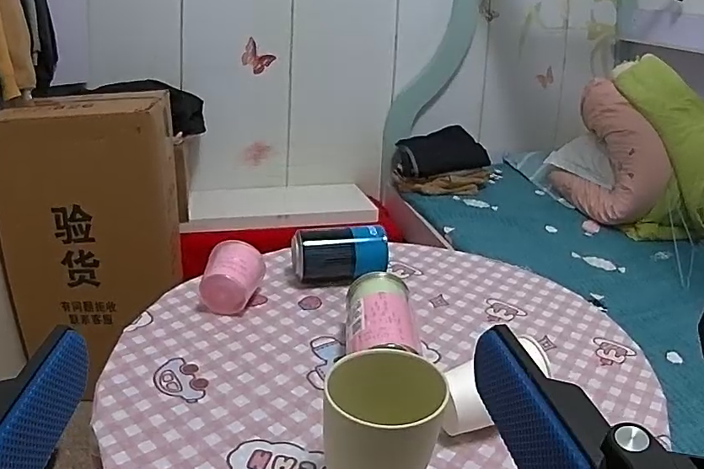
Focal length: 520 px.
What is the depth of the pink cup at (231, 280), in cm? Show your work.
Physical size ≈ 8.7 cm
Edges: (218, 314), (246, 243)
Size in the image = √((246 - 218)² + (314 - 243)²) = 76 px
Depth = focal length × physical size / size in the image = 520 × 8.7 / 76 = 59.5 cm
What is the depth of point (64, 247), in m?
1.202
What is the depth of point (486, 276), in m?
0.640
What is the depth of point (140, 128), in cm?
112.9
